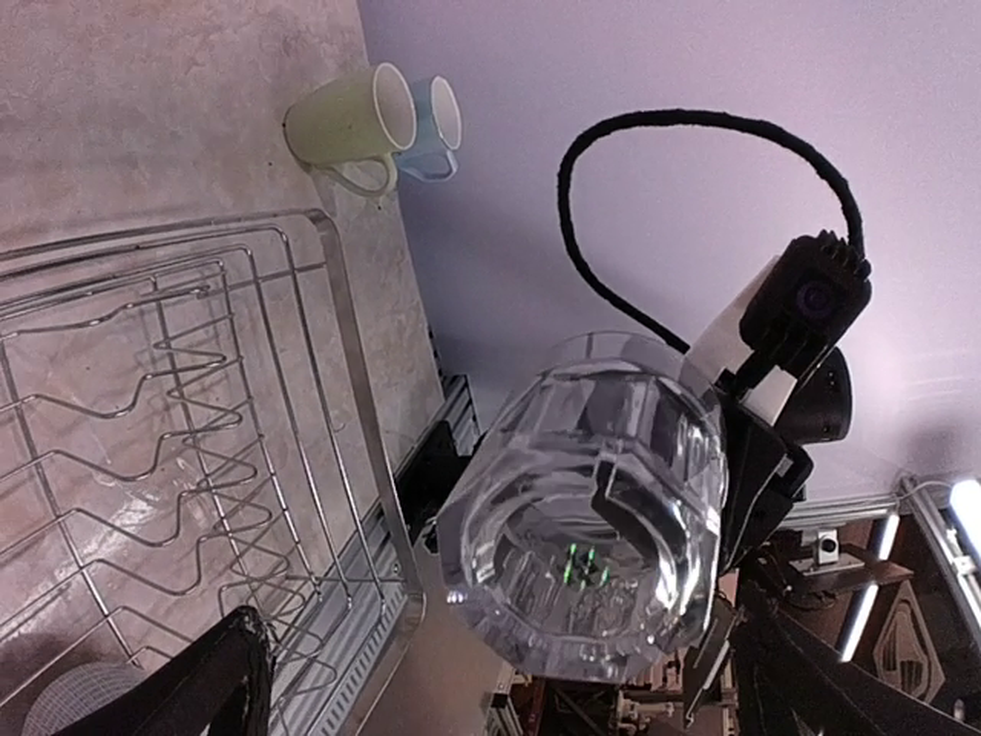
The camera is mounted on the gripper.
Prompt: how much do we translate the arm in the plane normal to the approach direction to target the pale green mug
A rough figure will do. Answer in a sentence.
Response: To face the pale green mug head-on, the hand should translate 0.11 m to the left and 0.09 m up.

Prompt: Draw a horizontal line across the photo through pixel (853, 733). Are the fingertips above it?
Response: Yes.

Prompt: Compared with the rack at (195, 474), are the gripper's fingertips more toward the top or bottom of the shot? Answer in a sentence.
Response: The gripper's fingertips are nearer the bottom of the shot than the rack at (195, 474).

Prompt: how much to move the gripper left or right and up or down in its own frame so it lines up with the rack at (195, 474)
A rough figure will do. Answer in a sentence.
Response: To center the rack at (195, 474) on the tool axis, the gripper moves 0.20 m to the left and 0.12 m down.

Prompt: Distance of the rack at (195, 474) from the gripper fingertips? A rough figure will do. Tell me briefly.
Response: Distance from the fingertips to the rack: 0.31 m.

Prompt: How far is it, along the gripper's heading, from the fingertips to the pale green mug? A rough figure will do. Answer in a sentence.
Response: In the pointing direction, the distance still to close between the jaws and the pale green mug is 0.39 m.

